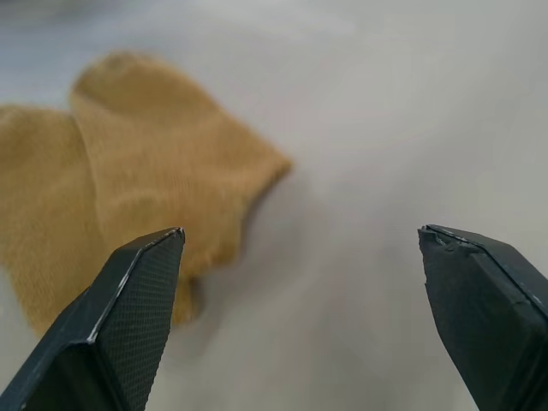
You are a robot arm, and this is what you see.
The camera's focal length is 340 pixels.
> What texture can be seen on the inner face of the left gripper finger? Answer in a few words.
A fine grid-like texture
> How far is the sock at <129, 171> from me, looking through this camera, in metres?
The range from the camera to the sock at <129, 171> is 0.152 metres.
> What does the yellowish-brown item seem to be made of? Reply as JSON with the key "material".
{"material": "fabric"}
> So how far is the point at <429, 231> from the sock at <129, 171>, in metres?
The distance separating the point at <429, 231> and the sock at <129, 171> is roughly 0.124 metres.
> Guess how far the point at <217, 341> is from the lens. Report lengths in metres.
The camera's distance to the point at <217, 341> comes out to 0.123 metres.
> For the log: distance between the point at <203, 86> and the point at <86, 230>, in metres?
The distance from the point at <203, 86> to the point at <86, 230> is 0.119 metres.
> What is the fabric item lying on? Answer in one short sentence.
It is lying on a pale, smooth surface.
